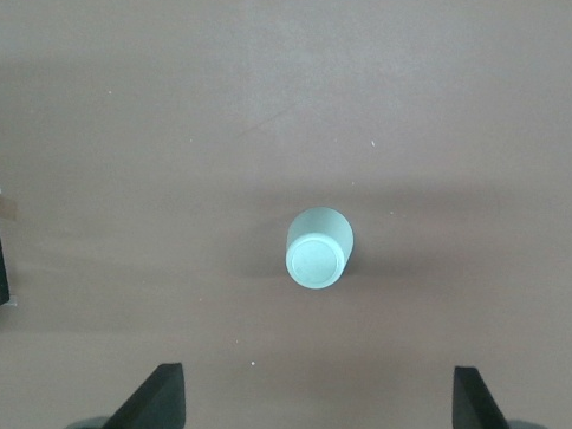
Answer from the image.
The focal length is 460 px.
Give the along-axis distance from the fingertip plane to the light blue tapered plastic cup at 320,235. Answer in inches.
Approximately 10.8 in
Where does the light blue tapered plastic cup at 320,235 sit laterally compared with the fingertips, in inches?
0.7 in to the left
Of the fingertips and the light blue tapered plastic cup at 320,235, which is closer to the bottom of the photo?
The fingertips
